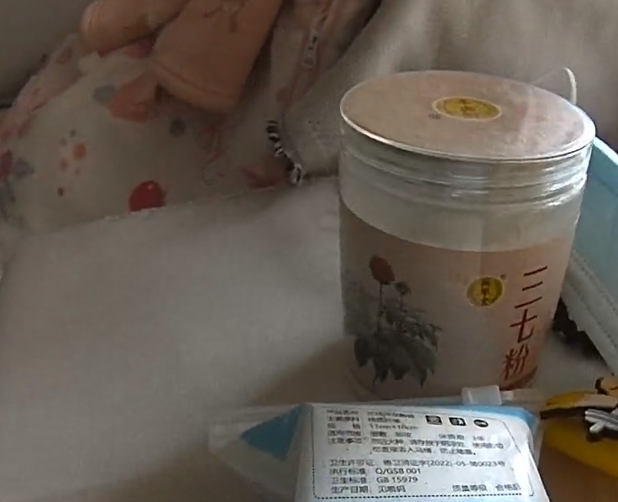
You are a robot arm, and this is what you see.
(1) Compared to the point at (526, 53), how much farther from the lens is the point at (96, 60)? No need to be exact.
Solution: 0.16 metres
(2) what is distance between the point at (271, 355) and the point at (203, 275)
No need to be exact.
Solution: 0.06 metres
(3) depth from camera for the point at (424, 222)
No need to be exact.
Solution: 0.16 metres
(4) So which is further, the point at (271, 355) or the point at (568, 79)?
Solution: the point at (568, 79)
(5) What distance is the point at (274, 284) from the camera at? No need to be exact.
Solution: 0.27 metres
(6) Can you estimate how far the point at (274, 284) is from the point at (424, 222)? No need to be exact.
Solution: 0.12 metres
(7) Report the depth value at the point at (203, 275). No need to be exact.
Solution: 0.28 metres
